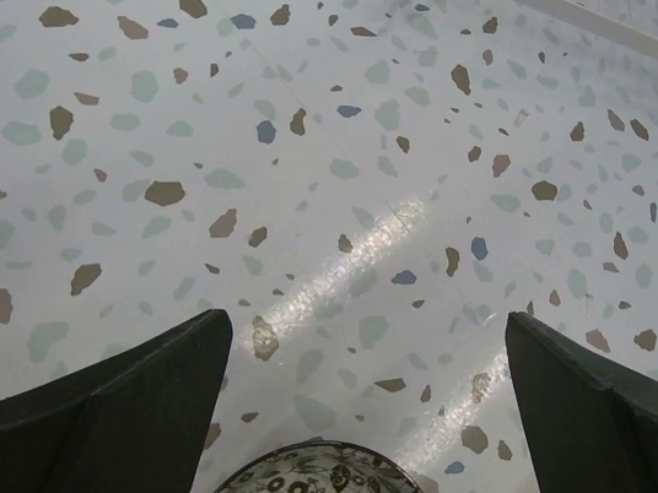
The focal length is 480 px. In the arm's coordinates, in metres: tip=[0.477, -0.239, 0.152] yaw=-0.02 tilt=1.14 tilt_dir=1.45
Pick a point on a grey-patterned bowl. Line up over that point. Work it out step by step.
Grey-patterned bowl: at (321, 486)
Where the gripper would land: (321, 349)
Gap right in the image ≈ 0.001 m
Gap up in the image ≈ -0.070 m
Image right, in the arm's axes = (cos(yaw), sin(yaw)) = (cos(-0.02), sin(-0.02)) = (1.000, -0.020)
Image up, in the arm's axes = (-sin(yaw), cos(yaw)) = (0.020, 1.000)
Move = gap right × image right + gap up × image up = 0.001 × (1.000, -0.020) + (-0.070) × (0.020, 1.000) = (0.000, -0.070) m
New position = tip + move = (0.477, -0.239) + (0.000, -0.070) = (0.477, -0.309) m
Distance to move = √(0.000² + (-0.070)²) = 0.070 m
Lined up before the move (within 0.02 m)? 0.070 ≥ 0.02, so no
